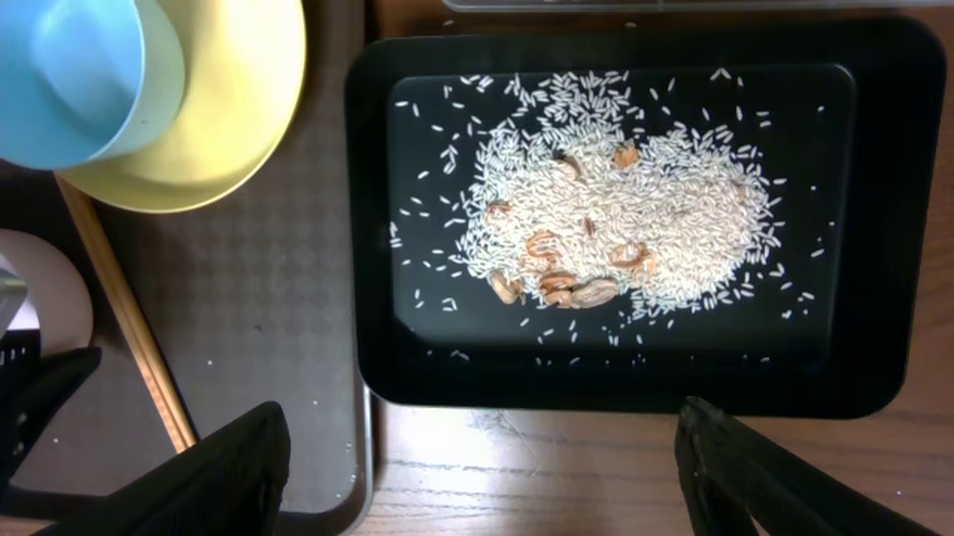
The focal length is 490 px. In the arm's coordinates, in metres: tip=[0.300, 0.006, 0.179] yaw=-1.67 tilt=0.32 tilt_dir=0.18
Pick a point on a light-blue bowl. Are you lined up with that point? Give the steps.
Light-blue bowl: at (91, 51)
Spot straight below the gripper: (503, 287)
Offset right in the image ≈ -0.244 m
Offset up in the image ≈ 0.137 m
Image right, in the arm's axes = (cos(yaw), sin(yaw)) = (cos(-1.67), sin(-1.67)) = (-0.099, -0.995)
Image up, in the arm's axes = (-sin(yaw), cos(yaw)) = (0.995, -0.099)
Move = offset right × image right + offset up × image up = -0.244 × (-0.099, -0.995) + 0.137 × (0.995, -0.099) = (0.160, 0.229) m
Goal = tip + move = (0.300, 0.006) + (0.160, 0.229) = (0.460, 0.235) m
Distance to move = √(0.160² + 0.229²) = 0.279 m
Lined up (within 0.02 m)? 0.279 ≥ 0.02, so no
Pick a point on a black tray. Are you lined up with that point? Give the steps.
Black tray: at (862, 66)
Spot straight below the gripper: (503, 287)
Offset right in the image ≈ 0.178 m
Offset up in the image ≈ 0.118 m
Image right, in the arm's axes = (cos(yaw), sin(yaw)) = (cos(-1.67), sin(-1.67)) = (-0.099, -0.995)
Image up, in the arm's axes = (-sin(yaw), cos(yaw)) = (0.995, -0.099)
Move = offset right × image right + offset up × image up = 0.178 × (-0.099, -0.995) + 0.118 × (0.995, -0.099) = (0.100, -0.189) m
Goal = tip + move = (0.300, 0.006) + (0.100, -0.189) = (0.400, -0.183) m
Distance to move = √(0.100² + (-0.189)²) = 0.214 m
Lined up (within 0.02 m)? 0.214 ≥ 0.02, so no
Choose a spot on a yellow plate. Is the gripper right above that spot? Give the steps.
Yellow plate: at (240, 36)
Spot straight below the gripper: (503, 287)
Offset right in the image ≈ -0.151 m
Offset up in the image ≈ 0.142 m
Image right, in the arm's axes = (cos(yaw), sin(yaw)) = (cos(-1.67), sin(-1.67)) = (-0.099, -0.995)
Image up, in the arm's axes = (-sin(yaw), cos(yaw)) = (0.995, -0.099)
Move = offset right × image right + offset up × image up = -0.151 × (-0.099, -0.995) + 0.142 × (0.995, -0.099) = (0.156, 0.136) m
Goal = tip + move = (0.300, 0.006) + (0.156, 0.136) = (0.456, 0.142) m
Distance to move = √(0.156² + 0.136²) = 0.207 m
Lined up (within 0.02 m)? 0.207 ≥ 0.02, so no
